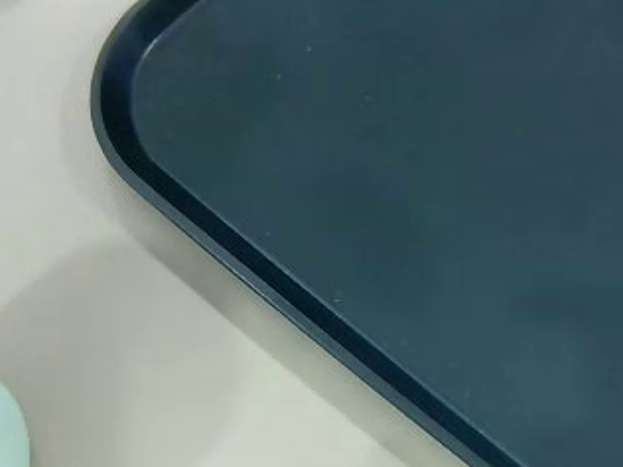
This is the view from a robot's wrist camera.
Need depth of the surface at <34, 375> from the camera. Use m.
The surface at <34, 375> sits about 0.253 metres away.
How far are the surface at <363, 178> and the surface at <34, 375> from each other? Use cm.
I'd say 14.8 centimetres.
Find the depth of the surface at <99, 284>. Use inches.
10.4 inches or so.
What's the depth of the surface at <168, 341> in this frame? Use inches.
The camera is 10.2 inches from the surface at <168, 341>.
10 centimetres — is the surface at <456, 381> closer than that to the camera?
no
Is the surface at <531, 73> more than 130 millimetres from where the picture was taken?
yes
